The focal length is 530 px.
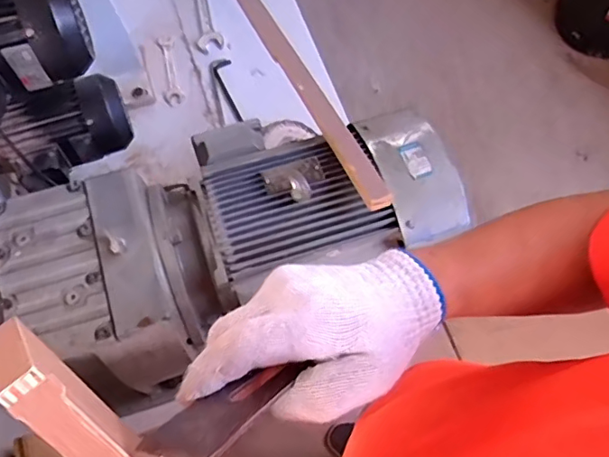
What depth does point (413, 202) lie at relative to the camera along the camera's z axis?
734 millimetres

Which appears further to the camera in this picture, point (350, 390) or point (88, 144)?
point (88, 144)

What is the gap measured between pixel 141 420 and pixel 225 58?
80.2 centimetres

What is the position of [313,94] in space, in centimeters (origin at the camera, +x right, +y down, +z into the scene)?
(1.4, -20.6, 81.6)

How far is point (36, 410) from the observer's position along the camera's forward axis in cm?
21.8

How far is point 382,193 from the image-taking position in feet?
2.25

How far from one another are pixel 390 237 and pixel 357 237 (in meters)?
0.05

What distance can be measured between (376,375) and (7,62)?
565mm

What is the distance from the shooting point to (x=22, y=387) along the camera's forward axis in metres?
0.21

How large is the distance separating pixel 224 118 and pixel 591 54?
6.479ft

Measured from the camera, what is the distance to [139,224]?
0.69 metres

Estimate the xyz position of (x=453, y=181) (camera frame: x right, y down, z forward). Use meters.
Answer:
(0.212, -0.067, 0.754)

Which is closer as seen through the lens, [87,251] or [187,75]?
[87,251]

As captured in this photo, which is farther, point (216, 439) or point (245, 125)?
point (245, 125)

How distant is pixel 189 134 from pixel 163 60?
0.691ft

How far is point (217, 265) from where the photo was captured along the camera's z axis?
0.69 m

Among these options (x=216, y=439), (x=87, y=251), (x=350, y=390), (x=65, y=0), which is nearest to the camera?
(x=216, y=439)

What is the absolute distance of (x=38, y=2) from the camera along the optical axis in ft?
1.96

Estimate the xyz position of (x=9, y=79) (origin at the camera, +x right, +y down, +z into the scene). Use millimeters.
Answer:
(-353, -177, 630)

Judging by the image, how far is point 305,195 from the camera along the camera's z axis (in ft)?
2.33

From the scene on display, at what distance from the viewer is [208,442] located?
0.24 meters

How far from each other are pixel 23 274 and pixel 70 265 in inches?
2.24

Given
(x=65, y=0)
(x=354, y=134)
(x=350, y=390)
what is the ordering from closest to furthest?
(x=350, y=390)
(x=65, y=0)
(x=354, y=134)
